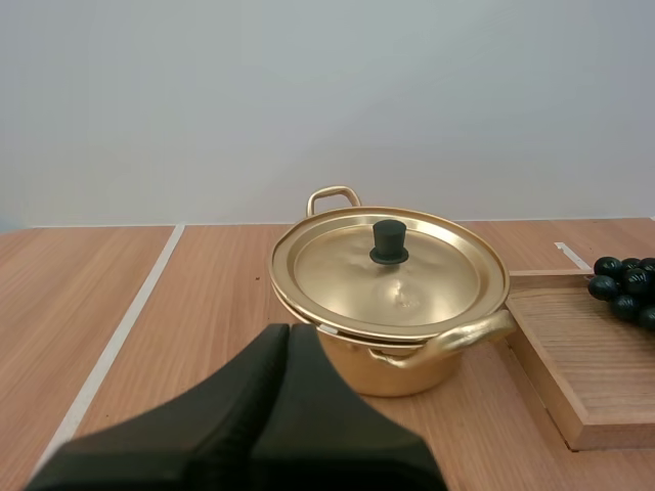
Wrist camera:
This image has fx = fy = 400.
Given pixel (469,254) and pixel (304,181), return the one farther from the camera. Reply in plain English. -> Pixel (304,181), I'd say.
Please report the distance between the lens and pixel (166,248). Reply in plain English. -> Roughly 17.6 inches from the viewpoint.
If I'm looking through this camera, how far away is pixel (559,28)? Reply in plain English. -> It's about 15.9 inches away.
